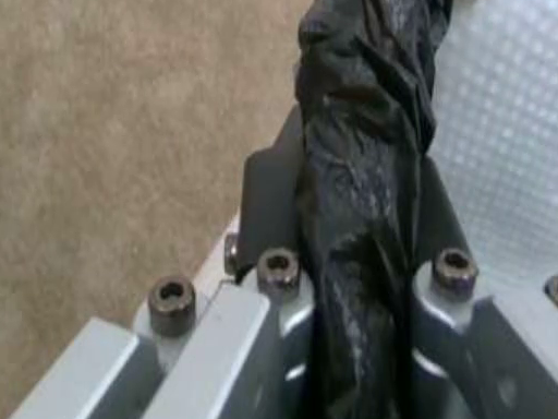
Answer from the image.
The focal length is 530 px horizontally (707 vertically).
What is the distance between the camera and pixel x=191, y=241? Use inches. 21.6
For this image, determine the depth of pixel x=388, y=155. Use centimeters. 9.9
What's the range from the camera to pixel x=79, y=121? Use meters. 0.525
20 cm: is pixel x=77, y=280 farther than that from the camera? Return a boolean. true
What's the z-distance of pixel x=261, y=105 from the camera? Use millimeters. 663
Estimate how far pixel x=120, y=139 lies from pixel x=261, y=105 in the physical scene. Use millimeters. 190
